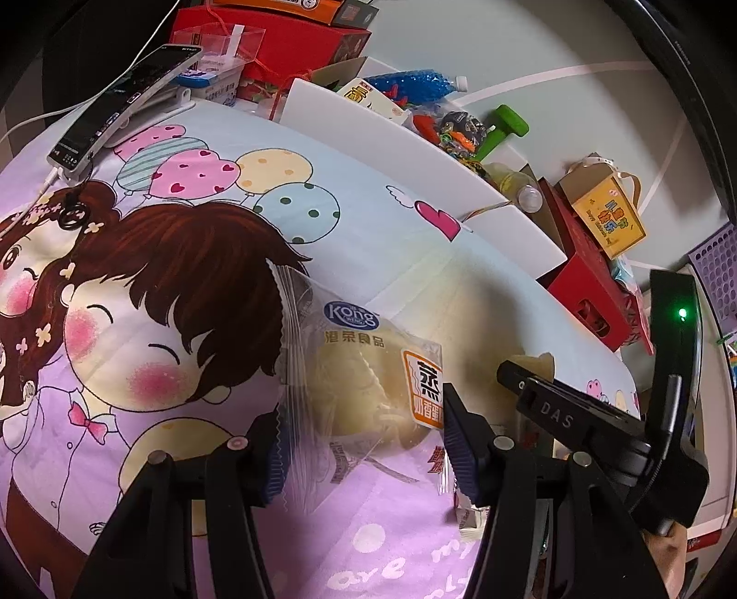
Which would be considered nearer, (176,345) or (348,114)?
(176,345)

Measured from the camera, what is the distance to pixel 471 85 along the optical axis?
386 mm

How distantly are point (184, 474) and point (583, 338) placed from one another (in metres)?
0.48

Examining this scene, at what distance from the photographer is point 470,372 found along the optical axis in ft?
0.65

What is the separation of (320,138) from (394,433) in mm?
300

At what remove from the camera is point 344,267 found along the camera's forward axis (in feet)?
0.60

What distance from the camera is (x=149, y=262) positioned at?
12.4cm

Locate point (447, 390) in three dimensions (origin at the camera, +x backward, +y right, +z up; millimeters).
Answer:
(-103, 31, -28)

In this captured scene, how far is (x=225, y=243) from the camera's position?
15.2 centimetres

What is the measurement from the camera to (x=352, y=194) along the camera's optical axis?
0.712 feet

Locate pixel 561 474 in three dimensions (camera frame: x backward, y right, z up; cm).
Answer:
(-5.9, 5.7, -4.6)

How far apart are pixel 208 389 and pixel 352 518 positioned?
9.8 centimetres

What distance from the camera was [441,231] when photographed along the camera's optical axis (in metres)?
0.25

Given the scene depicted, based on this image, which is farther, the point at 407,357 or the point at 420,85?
the point at 420,85

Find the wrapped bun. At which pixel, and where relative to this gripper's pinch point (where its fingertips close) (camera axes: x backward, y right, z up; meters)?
(369, 392), offset (0.048, 0.001, 0.012)

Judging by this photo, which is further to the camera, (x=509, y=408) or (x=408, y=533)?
(x=509, y=408)

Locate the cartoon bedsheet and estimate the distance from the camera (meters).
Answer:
(369, 221), 0.212 meters

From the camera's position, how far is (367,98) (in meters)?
0.31

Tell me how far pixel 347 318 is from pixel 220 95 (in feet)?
1.33
